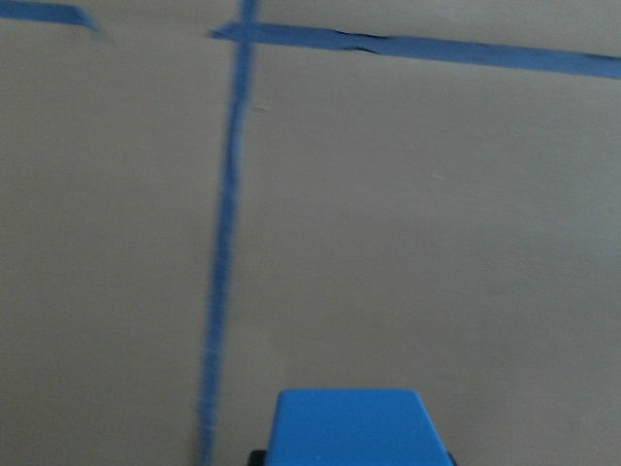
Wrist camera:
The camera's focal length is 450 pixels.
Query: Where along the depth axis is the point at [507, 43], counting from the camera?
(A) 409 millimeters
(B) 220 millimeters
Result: (B)
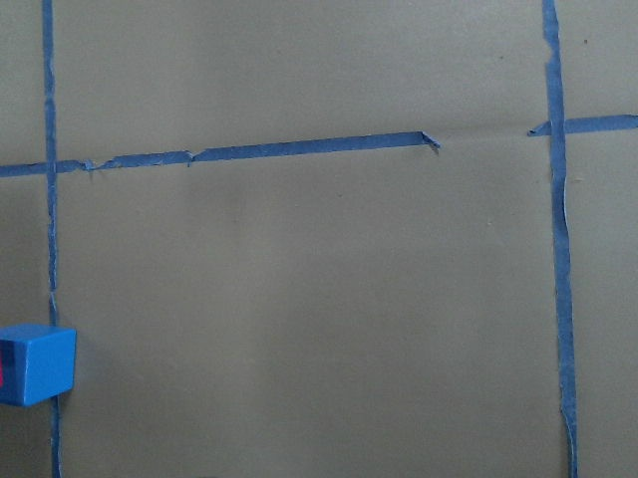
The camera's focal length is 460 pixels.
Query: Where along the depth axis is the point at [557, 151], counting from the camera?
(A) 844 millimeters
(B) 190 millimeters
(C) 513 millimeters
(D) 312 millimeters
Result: (D)
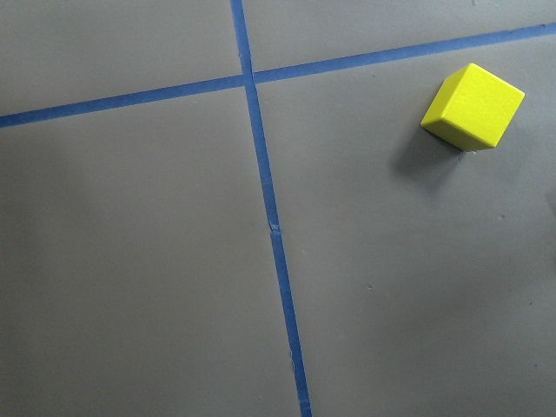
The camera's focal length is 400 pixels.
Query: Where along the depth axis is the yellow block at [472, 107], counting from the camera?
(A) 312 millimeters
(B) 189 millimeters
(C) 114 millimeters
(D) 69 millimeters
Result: (A)
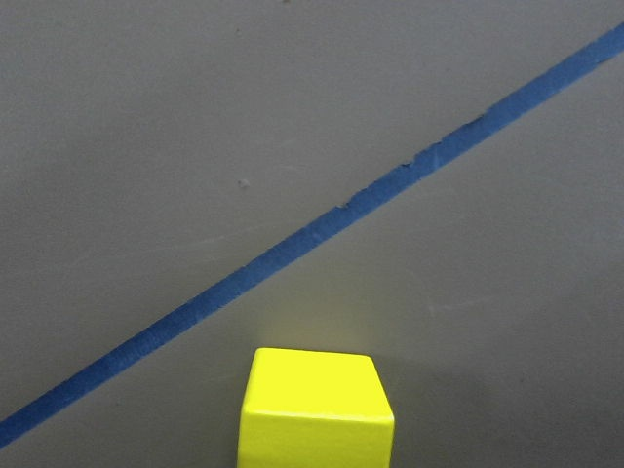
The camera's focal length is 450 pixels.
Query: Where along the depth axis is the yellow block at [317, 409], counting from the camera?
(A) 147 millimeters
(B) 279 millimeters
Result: (A)
